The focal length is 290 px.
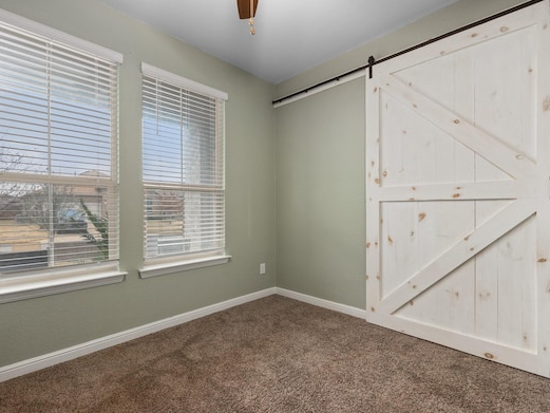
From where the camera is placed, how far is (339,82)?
2.97m

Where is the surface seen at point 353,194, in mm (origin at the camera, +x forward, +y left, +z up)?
(2895, -774, 114)

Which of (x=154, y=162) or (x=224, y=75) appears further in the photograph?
(x=224, y=75)

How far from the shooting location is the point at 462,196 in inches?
87.9

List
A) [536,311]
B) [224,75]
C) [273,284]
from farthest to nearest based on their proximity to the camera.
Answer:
[273,284] → [224,75] → [536,311]

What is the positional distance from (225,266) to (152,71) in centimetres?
200

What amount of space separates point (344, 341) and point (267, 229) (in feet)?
5.22

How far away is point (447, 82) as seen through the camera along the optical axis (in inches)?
91.0

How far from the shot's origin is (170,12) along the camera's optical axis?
2.30 meters

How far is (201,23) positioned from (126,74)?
0.77 metres

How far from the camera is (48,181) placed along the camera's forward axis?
6.31 ft

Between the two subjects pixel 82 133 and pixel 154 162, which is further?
pixel 154 162

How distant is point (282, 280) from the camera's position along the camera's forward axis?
11.7ft

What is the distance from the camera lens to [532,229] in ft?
6.45

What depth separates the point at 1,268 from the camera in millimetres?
1761

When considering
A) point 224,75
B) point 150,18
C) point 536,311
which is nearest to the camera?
point 536,311

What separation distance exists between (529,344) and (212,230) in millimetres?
2655

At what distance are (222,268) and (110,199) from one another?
132 cm

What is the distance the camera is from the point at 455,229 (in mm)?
2274

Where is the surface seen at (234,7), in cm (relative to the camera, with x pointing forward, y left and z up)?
(226, 32, 156)

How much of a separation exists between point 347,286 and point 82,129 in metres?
2.73

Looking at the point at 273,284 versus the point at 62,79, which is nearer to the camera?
the point at 62,79

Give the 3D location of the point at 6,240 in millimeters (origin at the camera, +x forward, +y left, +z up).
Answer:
(1772, 1734, -219)
